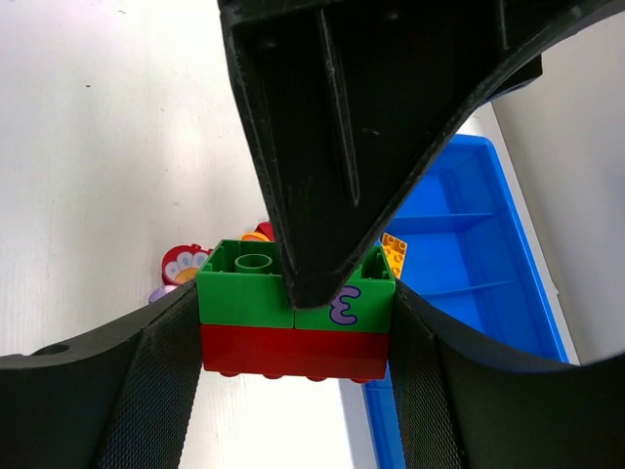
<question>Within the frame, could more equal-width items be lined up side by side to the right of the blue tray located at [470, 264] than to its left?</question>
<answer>no</answer>
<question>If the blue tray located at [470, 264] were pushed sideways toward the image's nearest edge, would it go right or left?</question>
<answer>right</answer>
